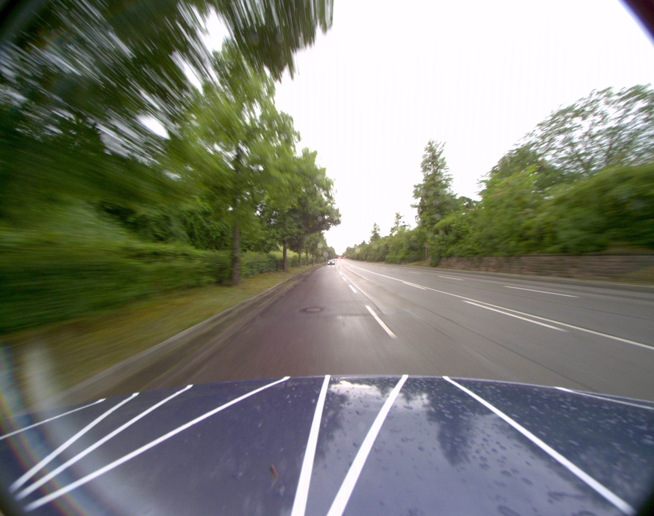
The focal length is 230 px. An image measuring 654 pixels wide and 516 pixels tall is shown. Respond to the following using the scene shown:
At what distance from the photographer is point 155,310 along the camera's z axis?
17.7ft

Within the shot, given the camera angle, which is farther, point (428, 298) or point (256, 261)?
point (256, 261)

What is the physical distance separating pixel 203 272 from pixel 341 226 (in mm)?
12270

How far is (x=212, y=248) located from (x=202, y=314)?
1373cm

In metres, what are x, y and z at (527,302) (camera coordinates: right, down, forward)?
(6.73, 1.41, 7.78)

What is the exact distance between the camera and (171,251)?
1122 centimetres

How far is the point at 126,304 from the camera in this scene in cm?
501

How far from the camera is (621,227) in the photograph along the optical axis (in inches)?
395

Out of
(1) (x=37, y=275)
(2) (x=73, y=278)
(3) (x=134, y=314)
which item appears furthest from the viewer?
(3) (x=134, y=314)

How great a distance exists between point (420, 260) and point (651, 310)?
27.1 meters

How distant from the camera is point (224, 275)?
9.42 meters

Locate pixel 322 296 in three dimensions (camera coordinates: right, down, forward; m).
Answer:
(-0.28, 1.60, 10.24)

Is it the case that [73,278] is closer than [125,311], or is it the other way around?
[73,278]

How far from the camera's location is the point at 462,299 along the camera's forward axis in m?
8.63

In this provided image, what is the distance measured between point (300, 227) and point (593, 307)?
1590 centimetres

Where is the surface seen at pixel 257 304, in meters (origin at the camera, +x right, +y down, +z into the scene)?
(-2.43, 1.51, 7.91)

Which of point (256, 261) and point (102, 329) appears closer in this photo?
point (102, 329)

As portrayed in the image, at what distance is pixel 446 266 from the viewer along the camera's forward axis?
22782 millimetres

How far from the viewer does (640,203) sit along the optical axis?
10450mm

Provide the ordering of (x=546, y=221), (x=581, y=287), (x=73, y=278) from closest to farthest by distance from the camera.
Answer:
(x=73, y=278) → (x=581, y=287) → (x=546, y=221)

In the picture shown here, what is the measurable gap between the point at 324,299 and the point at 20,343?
295 inches

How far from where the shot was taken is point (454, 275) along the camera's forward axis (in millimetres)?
17911

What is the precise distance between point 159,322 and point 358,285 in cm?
1061
